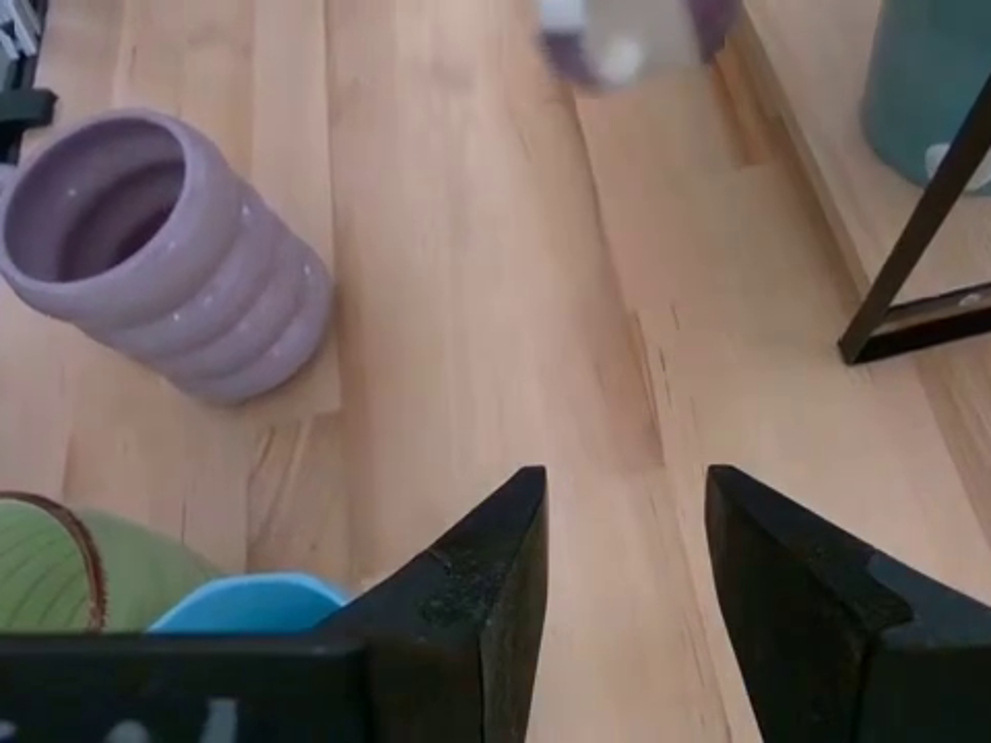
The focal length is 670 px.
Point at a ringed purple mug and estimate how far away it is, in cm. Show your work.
Location: (147, 250)
Edges: (81, 329), (241, 179)
Size in the image = √((241 − 81)² + (329 − 179)²) = 219 px
Real size ≈ 7.8 cm
Depth = focal length × real size / size in the image = 670 × 7.8 / 219 = 23.9 cm
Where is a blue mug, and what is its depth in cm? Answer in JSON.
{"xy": [940, 38], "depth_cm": 21.3}
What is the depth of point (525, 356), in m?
0.309
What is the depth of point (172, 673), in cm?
3.5
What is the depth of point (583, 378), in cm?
30.1
